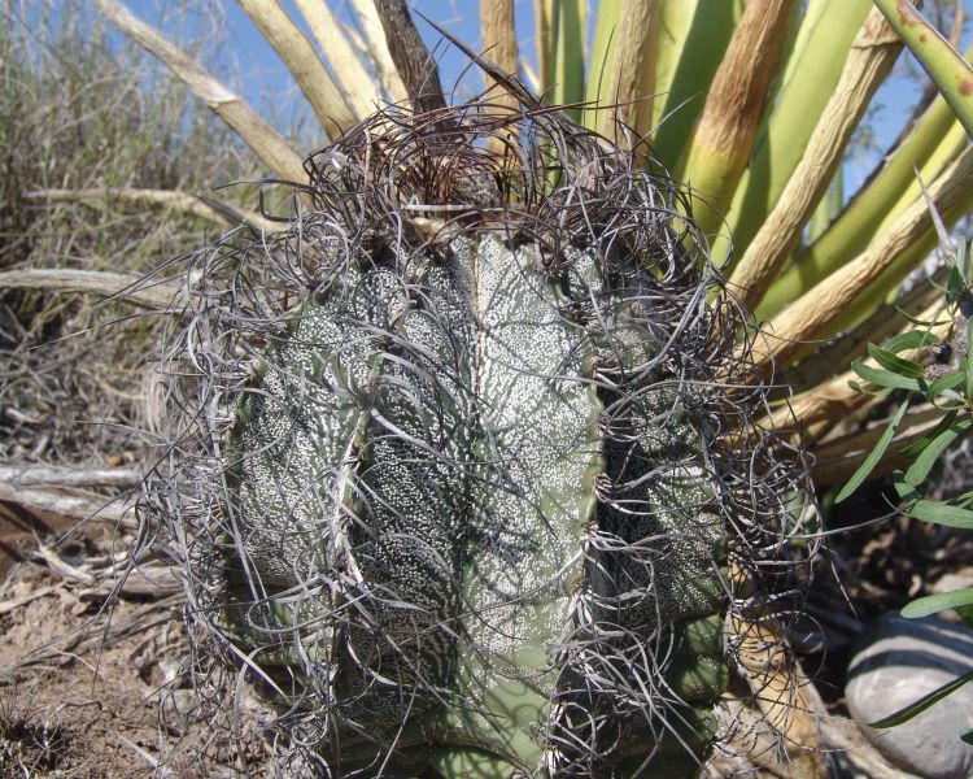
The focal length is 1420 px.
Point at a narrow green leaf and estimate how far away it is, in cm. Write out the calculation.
Location: (872, 456)
Endpoints: (838, 503), (908, 404)
Size in pixels = sqrt((908 - 838)^2 + (503 - 404)^2) = 121 px
Real size ≈ 4.6 cm
Depth = focal length * real size / size in pixels = 1420 * 4.6 / 121 = 54.0 cm
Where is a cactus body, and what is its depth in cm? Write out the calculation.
Location: (474, 497)
Endpoints: (431, 252), (520, 766)
Size in pixels = sqrt((520 - 431)^2 + (766 - 252)^2) = 522 px
Real size ≈ 18.8 cm
Depth = focal length * real size / size in pixels = 1420 * 18.8 / 522 = 51.1 cm
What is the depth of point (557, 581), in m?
0.497
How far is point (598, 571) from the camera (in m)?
0.505
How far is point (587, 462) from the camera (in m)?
0.501
